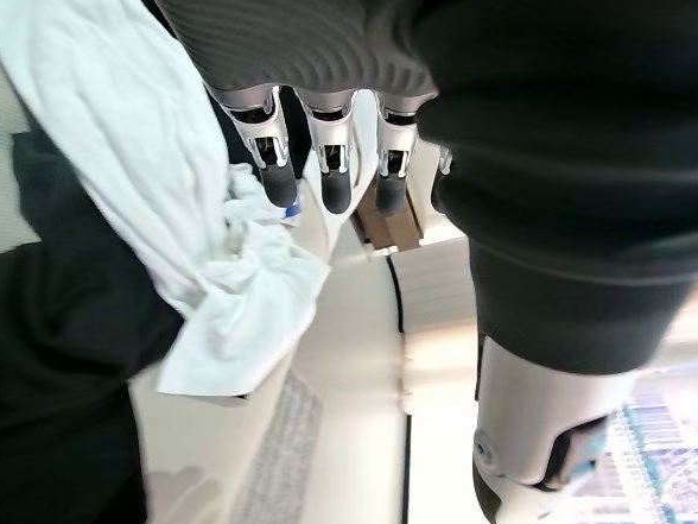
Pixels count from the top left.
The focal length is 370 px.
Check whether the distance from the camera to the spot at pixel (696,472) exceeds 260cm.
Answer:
no
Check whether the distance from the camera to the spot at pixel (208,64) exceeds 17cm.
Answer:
no
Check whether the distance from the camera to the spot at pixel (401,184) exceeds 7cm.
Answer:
yes
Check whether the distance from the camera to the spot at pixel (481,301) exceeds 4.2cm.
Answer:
yes
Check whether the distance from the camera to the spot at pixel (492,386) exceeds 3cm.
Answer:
yes
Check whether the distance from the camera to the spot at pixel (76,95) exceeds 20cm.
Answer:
yes
